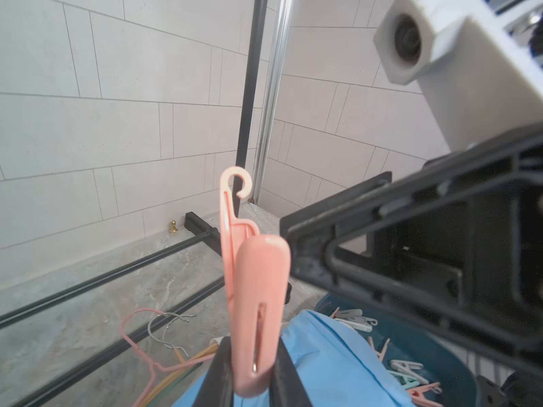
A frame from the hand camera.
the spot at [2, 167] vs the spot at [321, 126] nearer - The spot at [2, 167].
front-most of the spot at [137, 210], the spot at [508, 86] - The spot at [508, 86].
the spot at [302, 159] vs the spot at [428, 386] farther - The spot at [302, 159].
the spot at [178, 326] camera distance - 39.2cm.
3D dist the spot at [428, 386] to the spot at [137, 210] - 69.5cm.
